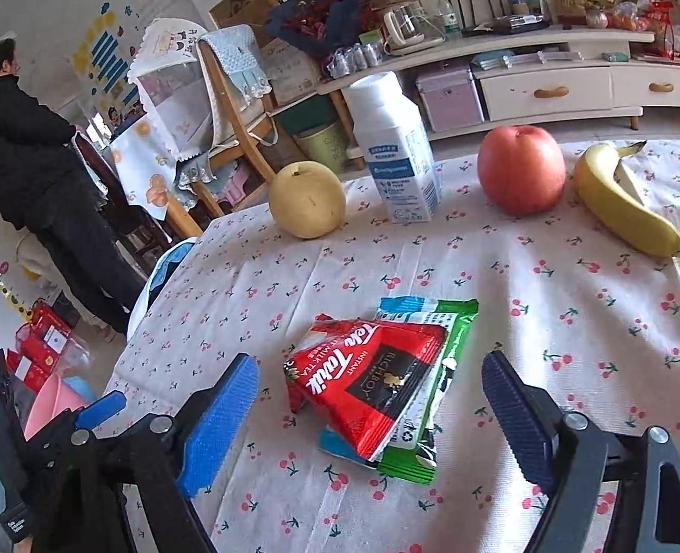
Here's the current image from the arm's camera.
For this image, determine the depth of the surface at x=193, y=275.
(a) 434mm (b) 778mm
(a)
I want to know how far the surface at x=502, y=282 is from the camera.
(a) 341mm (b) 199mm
(b)
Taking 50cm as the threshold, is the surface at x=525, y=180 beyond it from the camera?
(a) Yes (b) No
(b)
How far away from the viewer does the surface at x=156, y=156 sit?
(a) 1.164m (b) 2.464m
(a)
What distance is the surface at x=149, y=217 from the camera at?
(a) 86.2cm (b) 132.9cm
(b)
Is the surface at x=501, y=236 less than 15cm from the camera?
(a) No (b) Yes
(a)
